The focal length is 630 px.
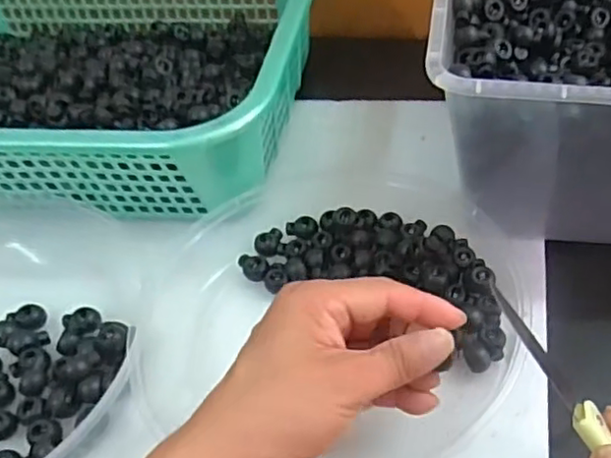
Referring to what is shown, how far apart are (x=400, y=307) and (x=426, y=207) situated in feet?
0.55

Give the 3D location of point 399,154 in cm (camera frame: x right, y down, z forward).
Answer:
(7.7, -5.8, 51.1)

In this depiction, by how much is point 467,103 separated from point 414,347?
148 mm

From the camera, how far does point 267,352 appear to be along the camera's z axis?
28.4 cm

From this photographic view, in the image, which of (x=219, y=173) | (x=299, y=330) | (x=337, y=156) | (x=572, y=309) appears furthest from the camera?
(x=337, y=156)

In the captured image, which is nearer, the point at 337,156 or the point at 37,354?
the point at 37,354

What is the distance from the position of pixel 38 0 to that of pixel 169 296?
39.2cm

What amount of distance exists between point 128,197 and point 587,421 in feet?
1.15

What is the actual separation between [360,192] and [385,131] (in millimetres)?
76

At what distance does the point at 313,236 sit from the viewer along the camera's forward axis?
1.507ft

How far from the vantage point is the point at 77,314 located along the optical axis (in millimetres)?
449

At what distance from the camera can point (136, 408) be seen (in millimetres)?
402

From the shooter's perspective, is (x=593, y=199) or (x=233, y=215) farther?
(x=233, y=215)

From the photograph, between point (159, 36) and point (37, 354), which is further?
point (159, 36)

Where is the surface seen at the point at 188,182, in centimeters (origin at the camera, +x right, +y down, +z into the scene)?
(-7.3, -2.8, 45.5)

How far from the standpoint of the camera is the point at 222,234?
459mm

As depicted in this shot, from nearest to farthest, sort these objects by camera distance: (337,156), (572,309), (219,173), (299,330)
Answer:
1. (299,330)
2. (572,309)
3. (219,173)
4. (337,156)

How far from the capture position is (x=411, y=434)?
354 millimetres

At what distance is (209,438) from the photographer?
0.27 meters

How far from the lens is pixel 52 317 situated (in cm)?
45.9

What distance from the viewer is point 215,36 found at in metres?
0.63

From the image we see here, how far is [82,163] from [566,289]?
12.91 inches

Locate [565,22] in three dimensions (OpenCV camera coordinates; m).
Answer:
(0.184, -0.146, 0.444)
